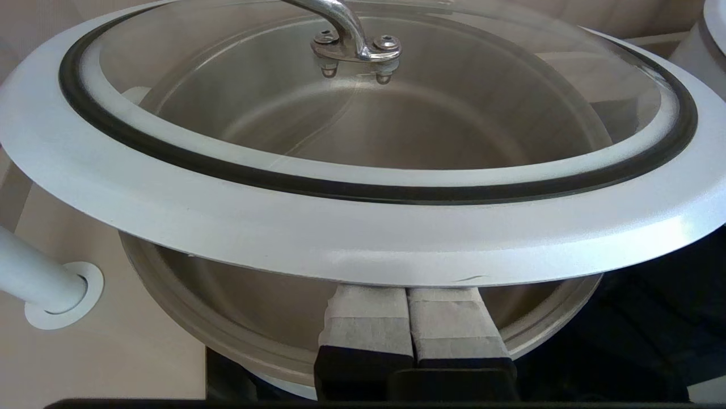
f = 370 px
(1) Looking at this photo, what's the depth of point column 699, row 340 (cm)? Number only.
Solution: 32
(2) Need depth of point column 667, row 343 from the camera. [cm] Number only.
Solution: 31
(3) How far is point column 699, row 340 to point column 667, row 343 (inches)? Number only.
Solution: 1
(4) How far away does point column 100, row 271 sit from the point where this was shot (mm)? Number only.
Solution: 320
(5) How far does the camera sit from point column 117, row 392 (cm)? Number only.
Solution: 27
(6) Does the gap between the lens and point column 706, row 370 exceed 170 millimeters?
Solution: yes
